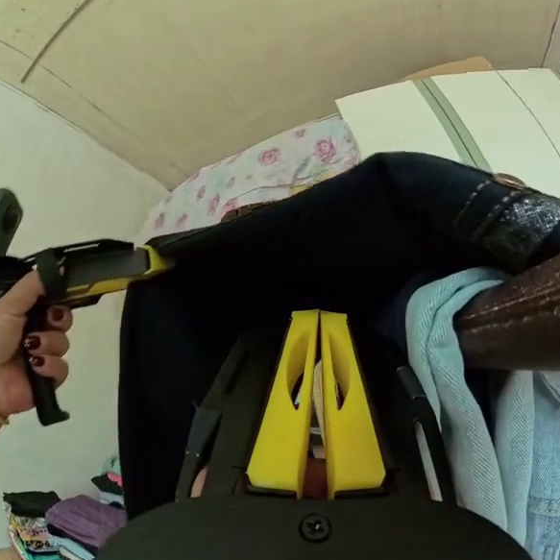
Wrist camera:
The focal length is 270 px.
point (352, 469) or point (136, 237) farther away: point (136, 237)
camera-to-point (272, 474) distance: 5.4 centimetres
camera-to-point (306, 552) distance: 3.3 centimetres
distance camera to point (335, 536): 3.5 centimetres
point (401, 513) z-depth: 3.7 centimetres
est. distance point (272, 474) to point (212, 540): 2.2 centimetres
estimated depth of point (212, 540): 3.6 centimetres
